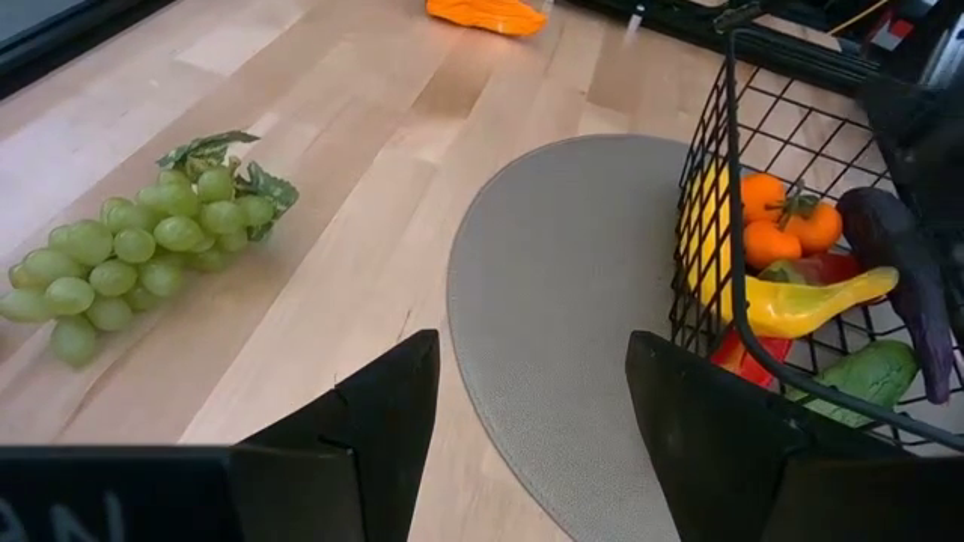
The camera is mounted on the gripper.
For alignment with the eggplant at 904,271, what lateral step should the arm take?
[A] left: 25.3 cm
[B] right: 25.3 cm
B
Tell me which way, left or right, the TCP should go for the banana at 797,301.
[A] right
[B] left
A
